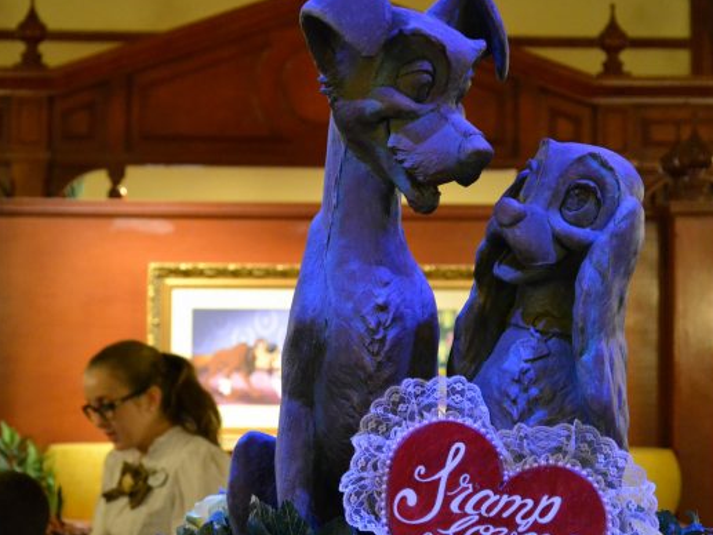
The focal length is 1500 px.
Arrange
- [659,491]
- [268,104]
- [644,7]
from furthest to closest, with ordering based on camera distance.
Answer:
[644,7] → [268,104] → [659,491]

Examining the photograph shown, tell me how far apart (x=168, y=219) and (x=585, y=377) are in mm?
4392

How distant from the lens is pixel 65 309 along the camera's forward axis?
5.55m

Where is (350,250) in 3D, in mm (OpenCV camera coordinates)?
(-5, -16, 1419)

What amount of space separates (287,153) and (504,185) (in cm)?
150

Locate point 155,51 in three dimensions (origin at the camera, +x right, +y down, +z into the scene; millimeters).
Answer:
(-814, -872, 6050)

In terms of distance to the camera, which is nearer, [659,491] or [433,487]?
[433,487]

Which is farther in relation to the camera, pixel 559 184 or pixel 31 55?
pixel 31 55

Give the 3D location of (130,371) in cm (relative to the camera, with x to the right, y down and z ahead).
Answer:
(-48, 22, 315)

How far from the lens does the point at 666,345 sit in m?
5.64

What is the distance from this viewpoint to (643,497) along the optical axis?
1.32m

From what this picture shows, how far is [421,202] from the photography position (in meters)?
1.35

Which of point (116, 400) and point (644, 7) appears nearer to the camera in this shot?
point (116, 400)

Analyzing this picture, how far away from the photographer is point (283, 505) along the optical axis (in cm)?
132

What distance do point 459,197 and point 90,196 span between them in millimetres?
1840

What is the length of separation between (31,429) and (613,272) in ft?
14.4

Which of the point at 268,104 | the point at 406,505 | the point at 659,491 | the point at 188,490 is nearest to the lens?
the point at 406,505

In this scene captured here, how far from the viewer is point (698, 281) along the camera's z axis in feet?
18.4

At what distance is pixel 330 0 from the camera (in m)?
1.33

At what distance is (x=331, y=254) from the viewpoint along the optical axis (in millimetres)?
1431

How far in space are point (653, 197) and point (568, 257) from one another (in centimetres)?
493

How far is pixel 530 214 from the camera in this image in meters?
1.39

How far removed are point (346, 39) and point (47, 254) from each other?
14.2ft
